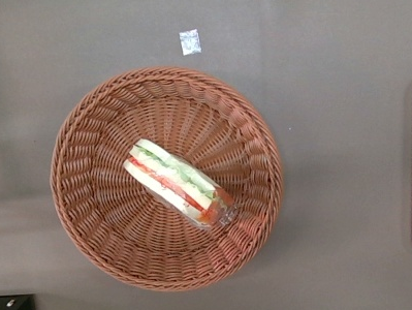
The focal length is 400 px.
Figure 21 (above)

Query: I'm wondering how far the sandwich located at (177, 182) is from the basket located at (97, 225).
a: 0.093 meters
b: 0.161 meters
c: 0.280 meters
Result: b
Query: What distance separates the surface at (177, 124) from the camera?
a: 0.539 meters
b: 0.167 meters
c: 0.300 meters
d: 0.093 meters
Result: a
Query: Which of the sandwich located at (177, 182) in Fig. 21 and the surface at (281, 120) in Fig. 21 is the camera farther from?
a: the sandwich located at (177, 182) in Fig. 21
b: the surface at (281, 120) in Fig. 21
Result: b
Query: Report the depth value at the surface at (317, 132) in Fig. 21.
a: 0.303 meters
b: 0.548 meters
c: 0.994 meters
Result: b
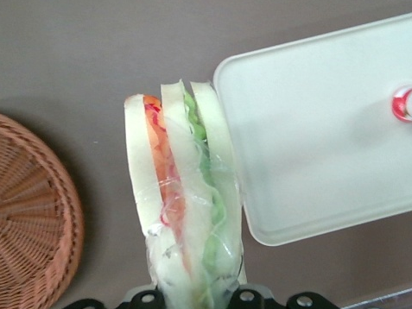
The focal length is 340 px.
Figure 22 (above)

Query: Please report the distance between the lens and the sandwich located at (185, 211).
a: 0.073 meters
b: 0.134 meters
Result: b
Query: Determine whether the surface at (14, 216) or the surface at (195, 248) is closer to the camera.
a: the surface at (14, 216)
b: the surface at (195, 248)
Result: b
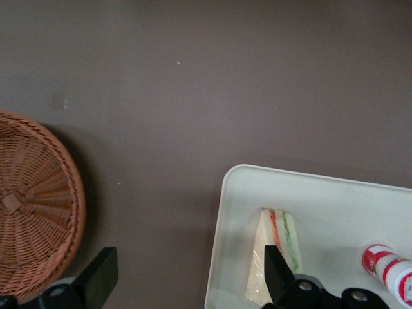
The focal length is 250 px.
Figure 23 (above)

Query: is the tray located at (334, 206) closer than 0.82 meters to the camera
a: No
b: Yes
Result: b
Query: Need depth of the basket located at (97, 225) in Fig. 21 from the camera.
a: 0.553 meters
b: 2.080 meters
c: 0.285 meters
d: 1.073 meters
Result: a
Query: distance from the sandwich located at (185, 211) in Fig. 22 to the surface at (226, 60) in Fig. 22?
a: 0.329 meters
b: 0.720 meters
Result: a
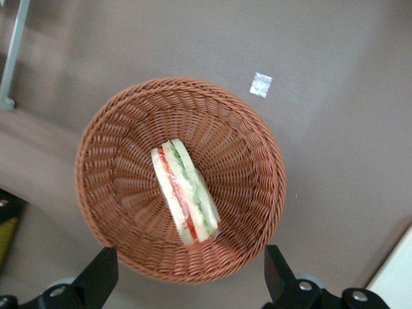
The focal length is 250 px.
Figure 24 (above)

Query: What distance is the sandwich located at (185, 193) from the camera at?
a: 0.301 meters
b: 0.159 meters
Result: a
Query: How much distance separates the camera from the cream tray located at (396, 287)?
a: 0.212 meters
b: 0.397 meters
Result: b
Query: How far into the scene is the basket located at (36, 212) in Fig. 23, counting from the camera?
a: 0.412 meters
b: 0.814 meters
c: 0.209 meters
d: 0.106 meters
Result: a
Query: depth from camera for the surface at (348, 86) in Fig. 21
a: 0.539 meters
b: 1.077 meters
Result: a
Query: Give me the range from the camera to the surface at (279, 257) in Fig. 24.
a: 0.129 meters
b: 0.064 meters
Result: a
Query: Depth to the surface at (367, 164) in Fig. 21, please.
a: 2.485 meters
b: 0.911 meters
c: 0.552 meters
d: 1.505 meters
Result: c
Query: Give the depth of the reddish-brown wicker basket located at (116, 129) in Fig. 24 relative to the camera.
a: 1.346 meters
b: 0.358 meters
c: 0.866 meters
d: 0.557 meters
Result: b
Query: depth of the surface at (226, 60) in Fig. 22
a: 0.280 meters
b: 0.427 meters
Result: b
